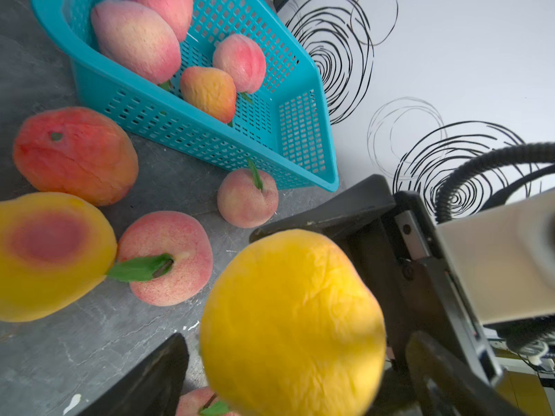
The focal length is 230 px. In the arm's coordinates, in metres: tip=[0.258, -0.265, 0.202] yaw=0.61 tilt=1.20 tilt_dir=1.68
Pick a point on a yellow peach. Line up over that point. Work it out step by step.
Yellow peach: pixel (290, 324)
Where the gripper would land: (297, 341)
Error right in the image ≈ -0.021 m
Error up in the image ≈ 0.005 m
Image right, in the arm's axes = (cos(yaw), sin(yaw)) = (cos(0.61), sin(0.61)) = (0.820, 0.573)
Image up, in the arm's axes = (-sin(yaw), cos(yaw)) = (-0.573, 0.820)
Move = error right × image right + error up × image up = -0.021 × (0.820, 0.573) + 0.005 × (-0.573, 0.820) = (-0.020, -0.008) m
Target = tip + move = (0.258, -0.265) + (-0.020, -0.008) = (0.238, -0.273) m
Length of the move = √((-0.020)² + (-0.008)²) = 0.022 m
Lined up before moving (within 0.02 m)? 0.022 ≥ 0.02, so no
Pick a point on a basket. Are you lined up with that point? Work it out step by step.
Basket: pixel (196, 137)
Where the gripper would land: (297, 341)
Error right in the image ≈ -0.008 m
Error up in the image ≈ 0.182 m
Image right, in the arm's axes = (cos(yaw), sin(yaw)) = (cos(0.61), sin(0.61)) = (0.820, 0.573)
Image up, in the arm's axes = (-sin(yaw), cos(yaw)) = (-0.573, 0.820)
Move = error right × image right + error up × image up = -0.008 × (0.820, 0.573) + 0.182 × (-0.573, 0.820) = (-0.111, 0.145) m
Target = tip + move = (0.258, -0.265) + (-0.111, 0.145) = (0.147, -0.120) m
Length of the move = √((-0.111)² + 0.145²) = 0.183 m
Lined up (within 0.02 m)? 0.183 ≥ 0.02, so no
